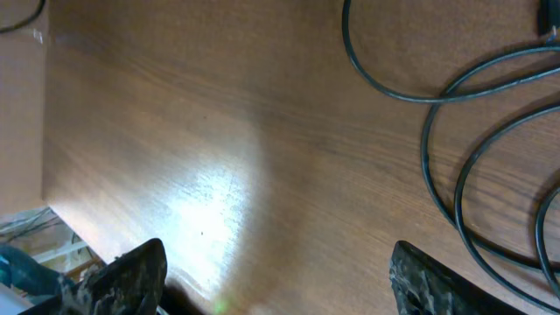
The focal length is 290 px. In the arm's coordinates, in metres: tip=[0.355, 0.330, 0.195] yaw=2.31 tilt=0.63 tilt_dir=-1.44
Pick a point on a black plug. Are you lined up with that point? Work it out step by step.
Black plug: at (545, 29)
Going straight down, the gripper lands at: (388, 178)
Gap right in the picture: about 0.102 m
Gap up in the picture: about 0.118 m
Picture right, in the arm's axes = (cos(yaw), sin(yaw)) = (cos(2.31), sin(2.31)) = (-0.674, 0.739)
Picture up, in the arm's axes = (-sin(yaw), cos(yaw)) = (-0.739, -0.674)
Move = gap right * picture right + gap up * picture up = 0.102 * (-0.674, 0.739) + 0.118 * (-0.739, -0.674) = (-0.156, -0.004) m
Target = tip + move = (0.355, 0.330) + (-0.156, -0.004) = (0.199, 0.326) m
Length of the move = sqrt((-0.156)^2 + (-0.004)^2) = 0.156 m
Lined up (within 0.02 m)? 0.156 >= 0.02, so no
